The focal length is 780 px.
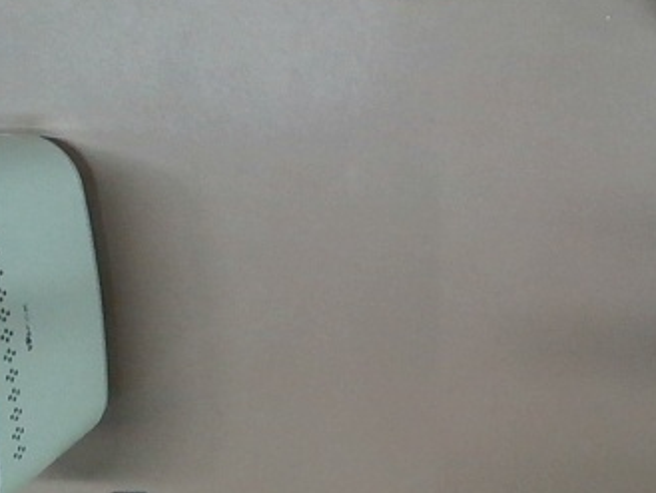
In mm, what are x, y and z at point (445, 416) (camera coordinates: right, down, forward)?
(96, 138, 621)

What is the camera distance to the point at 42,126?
64.3 cm

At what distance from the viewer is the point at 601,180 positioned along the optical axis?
1.867ft

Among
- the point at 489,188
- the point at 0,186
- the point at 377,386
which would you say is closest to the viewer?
the point at 0,186

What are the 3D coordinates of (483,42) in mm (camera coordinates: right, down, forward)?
(117, -152, 569)

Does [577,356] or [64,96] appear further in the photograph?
[64,96]

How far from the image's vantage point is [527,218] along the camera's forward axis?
0.584m

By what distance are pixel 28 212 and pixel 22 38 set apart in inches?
6.43

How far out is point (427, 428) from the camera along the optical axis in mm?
626

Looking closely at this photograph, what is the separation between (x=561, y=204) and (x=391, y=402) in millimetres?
209

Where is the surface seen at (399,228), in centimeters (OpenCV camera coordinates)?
(5.7, -1.4, 60.3)

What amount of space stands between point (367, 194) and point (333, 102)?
0.245 feet

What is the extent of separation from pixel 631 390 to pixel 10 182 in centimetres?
47.9

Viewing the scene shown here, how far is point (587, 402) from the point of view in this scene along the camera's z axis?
1.962 ft

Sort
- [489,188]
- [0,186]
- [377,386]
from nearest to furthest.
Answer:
1. [0,186]
2. [489,188]
3. [377,386]

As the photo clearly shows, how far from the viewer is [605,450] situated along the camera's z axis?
60.2 centimetres

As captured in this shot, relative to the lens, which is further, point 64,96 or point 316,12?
point 64,96

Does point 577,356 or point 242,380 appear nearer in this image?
point 577,356

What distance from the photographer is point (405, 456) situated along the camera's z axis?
0.633 metres

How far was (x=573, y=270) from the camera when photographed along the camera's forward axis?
1.915 ft

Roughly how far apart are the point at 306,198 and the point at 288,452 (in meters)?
0.213

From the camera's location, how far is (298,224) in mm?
618

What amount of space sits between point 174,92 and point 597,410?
417 millimetres
